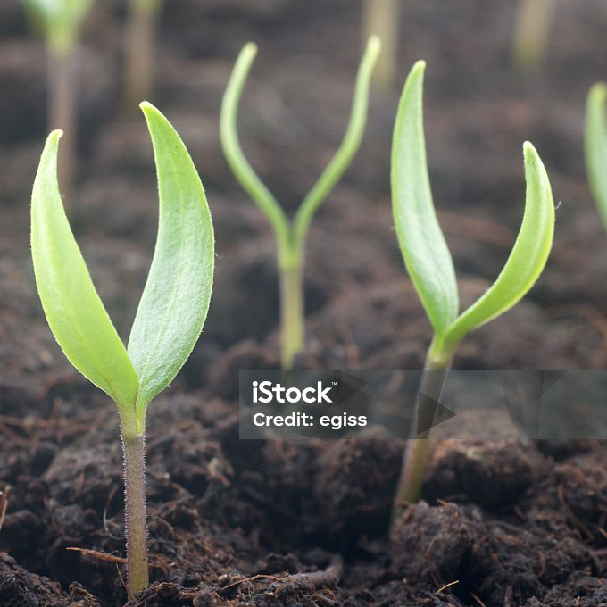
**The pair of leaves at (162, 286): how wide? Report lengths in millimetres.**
13 millimetres

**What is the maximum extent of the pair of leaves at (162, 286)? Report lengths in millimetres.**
24 millimetres

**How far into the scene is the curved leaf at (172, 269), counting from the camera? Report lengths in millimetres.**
97 millimetres

